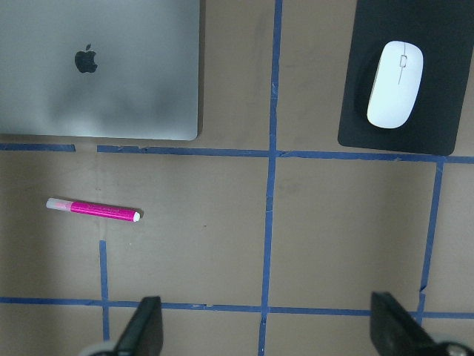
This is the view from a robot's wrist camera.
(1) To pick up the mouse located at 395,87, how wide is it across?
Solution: 2.4 inches, roughly.
